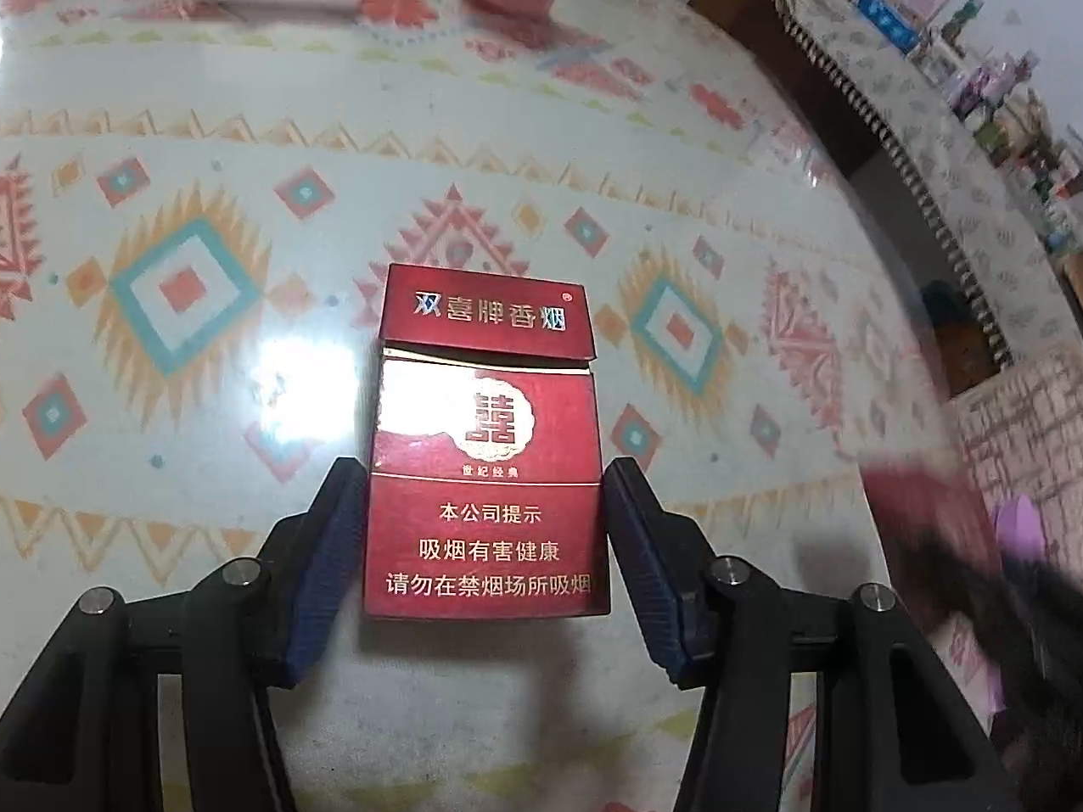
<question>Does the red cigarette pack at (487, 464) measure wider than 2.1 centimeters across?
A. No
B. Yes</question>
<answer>B</answer>
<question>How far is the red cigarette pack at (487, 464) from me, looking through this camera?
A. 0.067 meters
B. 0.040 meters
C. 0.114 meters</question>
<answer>C</answer>
